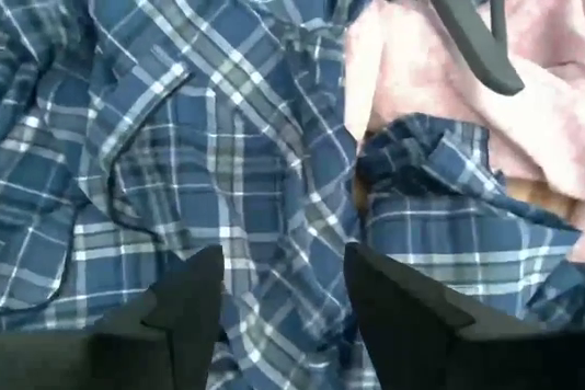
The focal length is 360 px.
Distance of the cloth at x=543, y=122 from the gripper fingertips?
295 millimeters, roughly.

